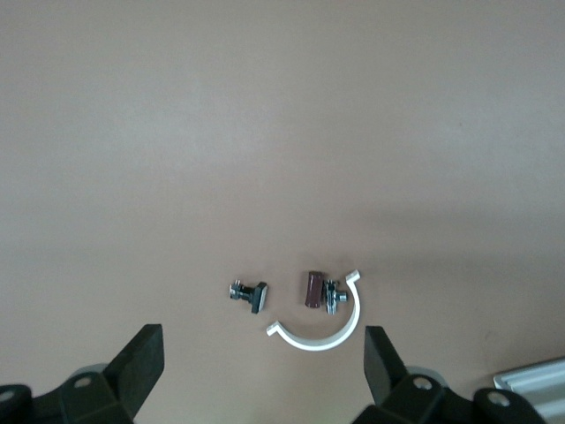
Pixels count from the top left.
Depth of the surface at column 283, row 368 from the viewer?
About 64.9 centimeters from the camera.

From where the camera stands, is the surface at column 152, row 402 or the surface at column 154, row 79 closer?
I'd say the surface at column 154, row 79.

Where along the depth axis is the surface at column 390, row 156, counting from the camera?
That's 58.4 centimeters.

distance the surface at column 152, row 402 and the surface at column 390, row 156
Straight line: 65.3 centimeters.

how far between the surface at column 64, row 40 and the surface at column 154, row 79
Looks like 16.9 centimeters.

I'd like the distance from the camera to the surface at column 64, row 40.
Looks like 58.0 centimeters.

